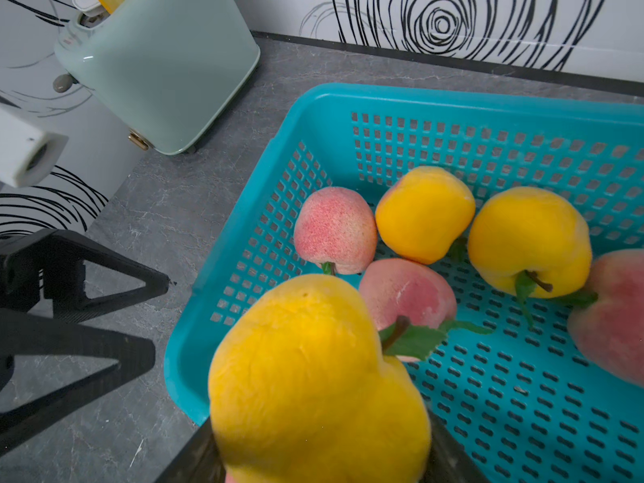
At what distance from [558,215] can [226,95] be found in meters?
0.441

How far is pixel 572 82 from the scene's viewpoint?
291 millimetres

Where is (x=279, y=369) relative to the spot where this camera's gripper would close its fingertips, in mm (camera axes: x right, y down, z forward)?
(-12, -18, -21)

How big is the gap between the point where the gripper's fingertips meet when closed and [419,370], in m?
0.167

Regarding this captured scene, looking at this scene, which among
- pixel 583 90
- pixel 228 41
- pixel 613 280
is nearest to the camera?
pixel 613 280

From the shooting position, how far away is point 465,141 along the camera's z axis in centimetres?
21.4

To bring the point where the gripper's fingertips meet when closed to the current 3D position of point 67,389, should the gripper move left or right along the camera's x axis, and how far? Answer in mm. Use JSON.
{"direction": "left", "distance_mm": 114}

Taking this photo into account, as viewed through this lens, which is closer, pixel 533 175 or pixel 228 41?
pixel 533 175

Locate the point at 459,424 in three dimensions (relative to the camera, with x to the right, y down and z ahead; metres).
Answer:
(0.107, 0.132, 0.210)

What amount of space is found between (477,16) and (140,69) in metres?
0.416

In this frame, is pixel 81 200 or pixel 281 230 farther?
pixel 81 200

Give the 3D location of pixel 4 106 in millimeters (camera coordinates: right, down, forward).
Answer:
(-141, -56, 119)

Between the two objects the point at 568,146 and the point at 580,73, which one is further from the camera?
the point at 580,73

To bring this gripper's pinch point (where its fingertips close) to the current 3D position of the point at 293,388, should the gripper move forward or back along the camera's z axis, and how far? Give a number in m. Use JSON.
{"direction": "back", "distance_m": 0.022}

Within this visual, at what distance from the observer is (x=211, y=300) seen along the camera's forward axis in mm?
210

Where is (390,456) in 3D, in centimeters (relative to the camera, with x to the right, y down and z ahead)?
(1.9, 5.5, 7.4)

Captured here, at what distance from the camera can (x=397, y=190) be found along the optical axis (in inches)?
8.80

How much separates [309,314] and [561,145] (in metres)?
0.212

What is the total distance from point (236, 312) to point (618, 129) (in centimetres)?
28.8

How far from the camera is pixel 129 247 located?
1.338 ft

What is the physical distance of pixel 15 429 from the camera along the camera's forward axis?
0.105 m

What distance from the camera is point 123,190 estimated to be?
0.463 metres

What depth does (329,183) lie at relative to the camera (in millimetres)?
298

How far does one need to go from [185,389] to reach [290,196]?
16.4cm

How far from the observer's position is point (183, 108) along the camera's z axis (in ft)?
1.275

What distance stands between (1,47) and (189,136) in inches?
10.01

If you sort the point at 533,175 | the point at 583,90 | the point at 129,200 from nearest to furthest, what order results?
the point at 533,175, the point at 583,90, the point at 129,200
